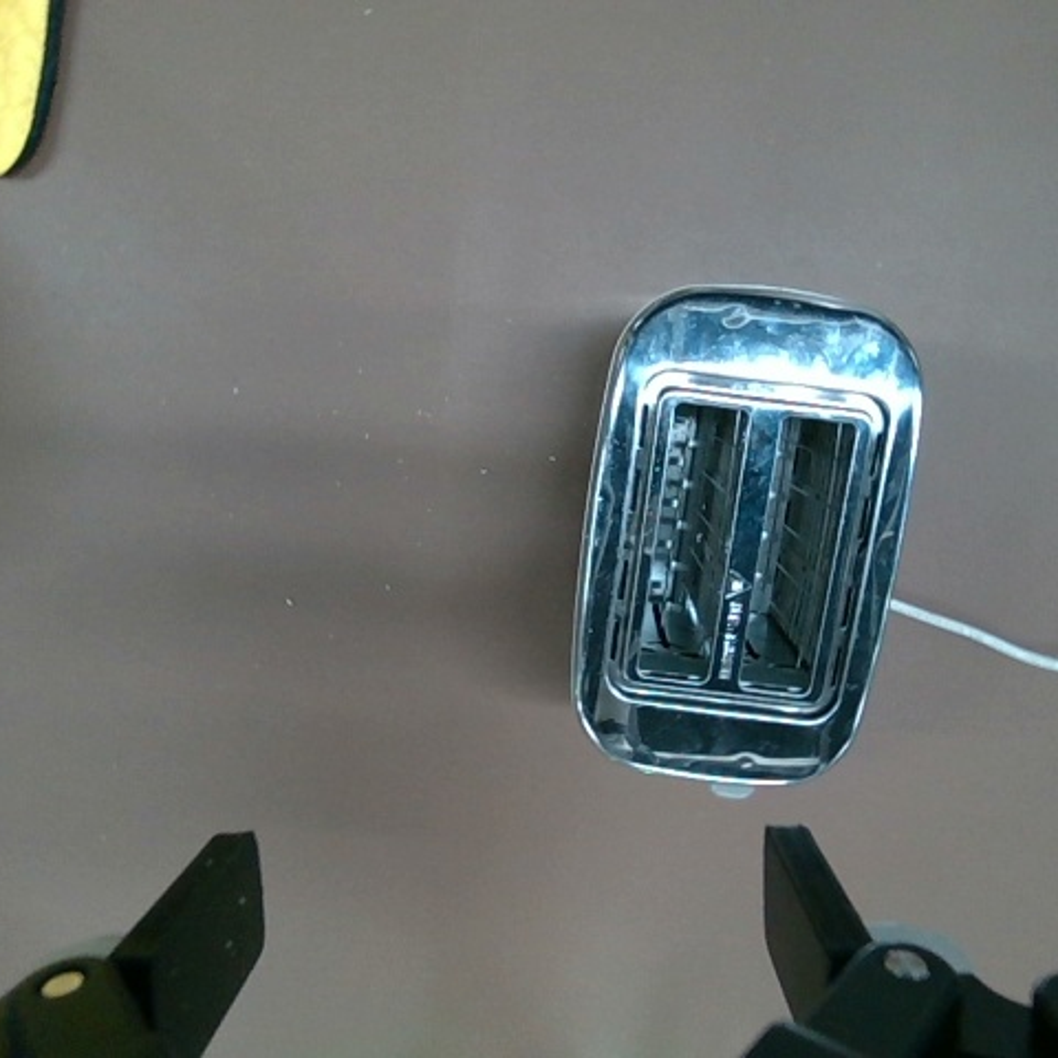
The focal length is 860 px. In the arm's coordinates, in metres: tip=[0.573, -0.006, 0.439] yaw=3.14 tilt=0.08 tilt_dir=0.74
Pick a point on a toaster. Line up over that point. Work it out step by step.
Toaster: at (748, 541)
Spot straight below the gripper: (584, 510)
Offset right in the image: about 0.086 m
Offset up in the image: about 0.011 m, ignoring height (the point only appears below the landing spot because of the viewpoint)
Image right, in the arm's axes = (cos(yaw), sin(yaw)) = (cos(3.14), sin(3.14)) = (-1.000, 0.002)
Image up, in the arm's axes = (-sin(yaw), cos(yaw)) = (-0.002, -1.000)
Move = offset right * image right + offset up * image up = 0.086 * (-1.000, 0.002) + 0.011 * (-0.002, -1.000) = (-0.086, -0.011) m
Goal = tip + move = (0.573, -0.006) + (-0.086, -0.011) = (0.487, -0.017) m
Length of the move = sqrt((-0.086)^2 + (-0.011)^2) = 0.087 m
Lined up to begin with (within 0.02 m)? 0.087 >= 0.02, so no
